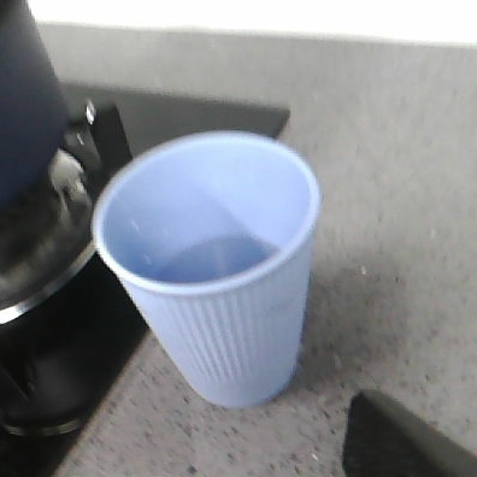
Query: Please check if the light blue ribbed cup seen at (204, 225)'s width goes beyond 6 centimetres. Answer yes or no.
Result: Yes.
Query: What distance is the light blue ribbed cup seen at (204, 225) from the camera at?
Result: It's about 0.261 metres away.
